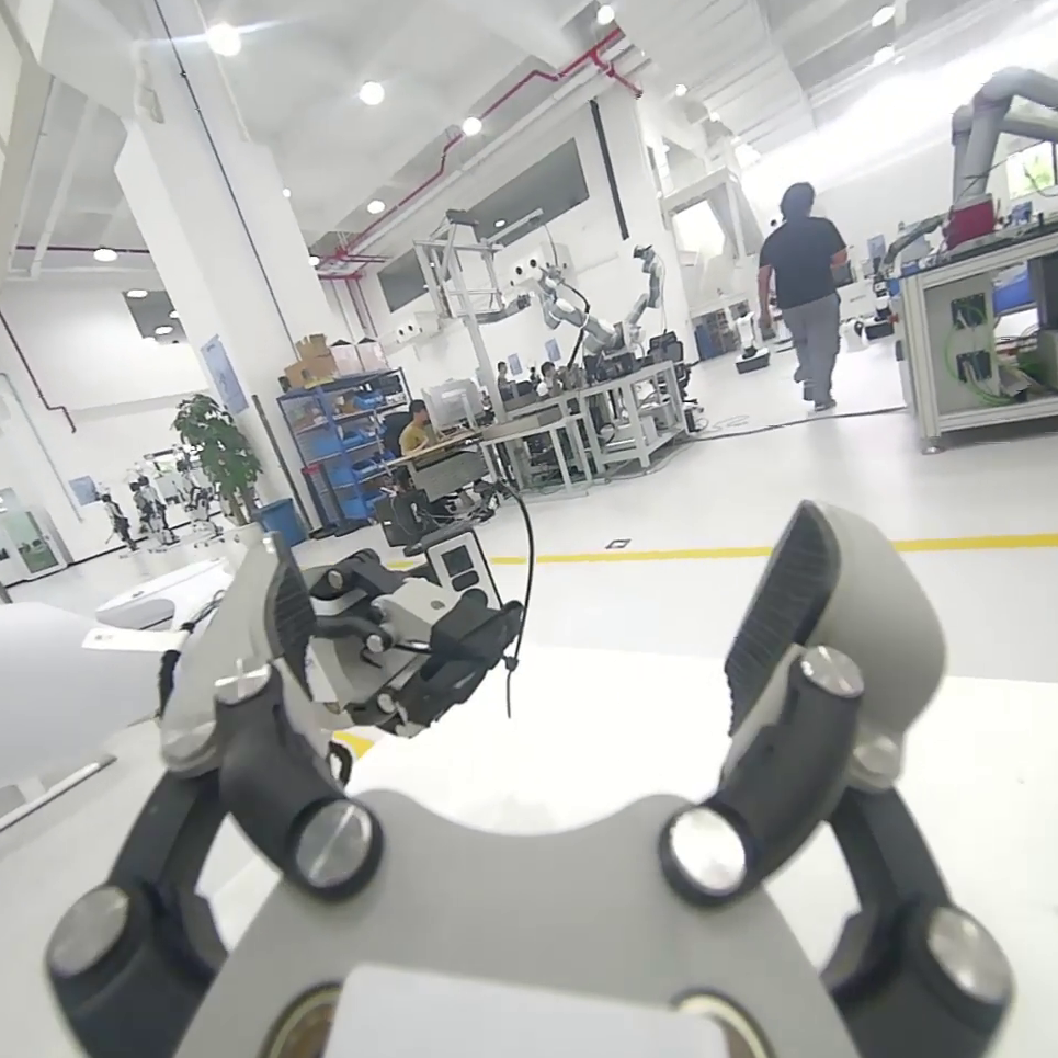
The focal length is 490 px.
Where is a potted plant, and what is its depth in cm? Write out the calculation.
Location: (203, 423)
Endpoints: (187, 398), (253, 501)
Span in pixels = √((253 - 187)² + (501 - 398)²) = 122 px
Real span ≈ 121.3 cm
Distance from the camera = focal length × real span / span in pixels = 490 × 121.3 / 122 = 487.2 cm
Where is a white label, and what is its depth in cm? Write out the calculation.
Location: (418, 1043)
Endpoints: (330, 1041), (725, 1041)
Span in pixels = 725 - 330 = 395 px
Real span ≈ 3.3 cm
Distance from the camera = focal length × real span / span in pixels = 490 × 3.3 / 395 = 4.1 cm
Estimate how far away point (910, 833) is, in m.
0.07
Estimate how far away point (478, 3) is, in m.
4.31
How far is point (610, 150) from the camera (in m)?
5.91
